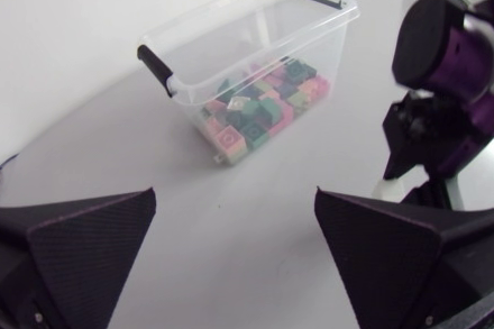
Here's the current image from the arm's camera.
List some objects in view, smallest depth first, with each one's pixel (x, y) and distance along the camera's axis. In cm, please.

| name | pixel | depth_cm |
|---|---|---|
| colorful toy building block | [225, 90] | 24.0 |
| colorful toy building block | [213, 107] | 27.4 |
| colorful toy building block | [238, 102] | 29.2 |
| colorful toy building block | [212, 126] | 29.4 |
| colorful toy building block | [236, 119] | 31.1 |
| colorful toy building block | [252, 107] | 31.3 |
| colorful toy building block | [296, 73] | 32.0 |
| colorful toy building block | [229, 142] | 33.4 |
| colorful toy building block | [286, 90] | 33.4 |
| colorful toy building block | [272, 110] | 34.7 |
| colorful toy building block | [255, 135] | 36.1 |
| colorful toy building block | [311, 88] | 37.3 |
| colorful toy building block | [299, 100] | 37.4 |
| colorful toy building block | [287, 115] | 38.4 |
| colorful toy building block | [323, 85] | 39.4 |

